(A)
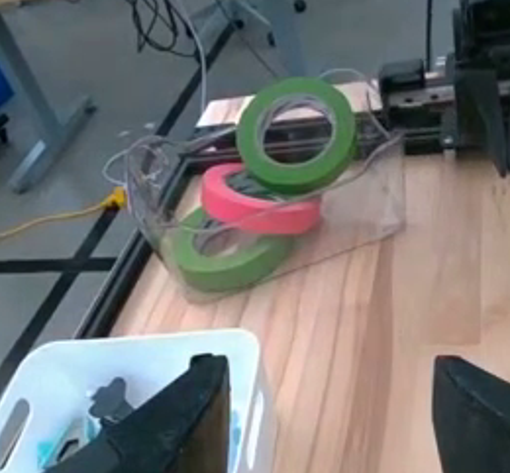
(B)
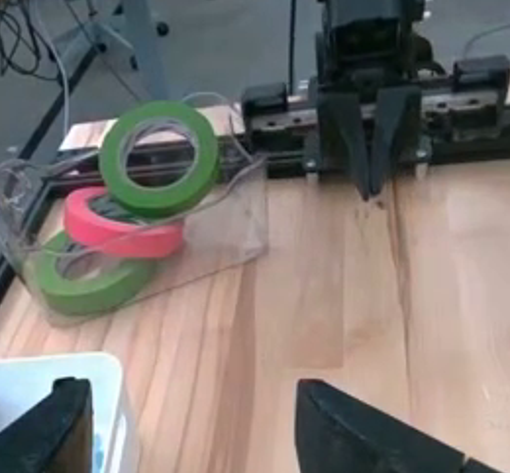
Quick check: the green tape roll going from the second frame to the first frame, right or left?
Right.
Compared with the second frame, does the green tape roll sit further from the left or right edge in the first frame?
Left.
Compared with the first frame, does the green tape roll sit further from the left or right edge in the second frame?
Right.
